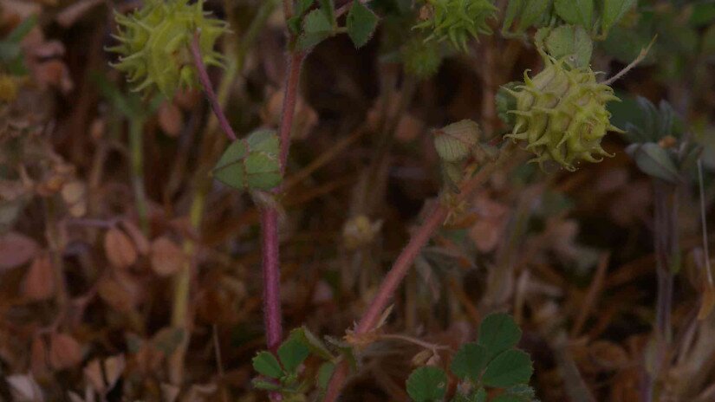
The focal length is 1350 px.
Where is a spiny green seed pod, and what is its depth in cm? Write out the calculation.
Location: (562, 113)
Opposite edges: (539, 49), (581, 159)
Span in pixels = √((581 − 539)² + (159 − 49)²) = 118 px
Actual span ≈ 1.3 cm
Distance = focal length × actual span / span in pixels = 1350 × 1.3 / 118 = 14.9 cm
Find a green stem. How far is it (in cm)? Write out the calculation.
Location: (139, 171)
Opposite edges: (133, 118), (145, 235)
Span in pixels = √((145 − 133)² + (235 − 118)²) = 118 px
Actual span ≈ 1.9 cm
Distance = focal length × actual span / span in pixels = 1350 × 1.9 / 118 = 21.7 cm
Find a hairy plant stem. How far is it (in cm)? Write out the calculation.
Location: (271, 215)
Opposite edges: (269, 347), (292, 54)
Span in pixels = √((292 − 269)² + (347 − 54)²) = 294 px
Actual span ≈ 3.7 cm
Distance = focal length × actual span / span in pixels = 1350 × 3.7 / 294 = 17.0 cm
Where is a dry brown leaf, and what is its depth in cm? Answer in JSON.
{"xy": [120, 293], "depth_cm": 20.6}
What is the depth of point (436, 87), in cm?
26.4
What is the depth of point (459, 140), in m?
0.160
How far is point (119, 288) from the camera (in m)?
0.206
